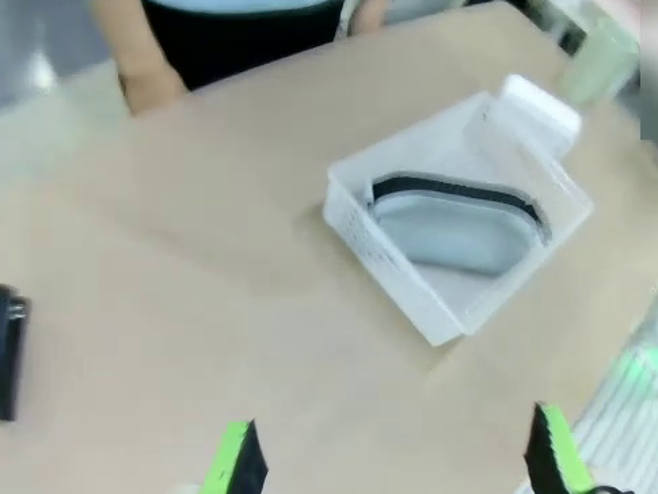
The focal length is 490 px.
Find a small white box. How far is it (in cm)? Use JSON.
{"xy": [506, 140], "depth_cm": 62.8}
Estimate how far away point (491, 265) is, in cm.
54.7
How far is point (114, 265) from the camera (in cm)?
44.5
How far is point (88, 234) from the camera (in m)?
0.449
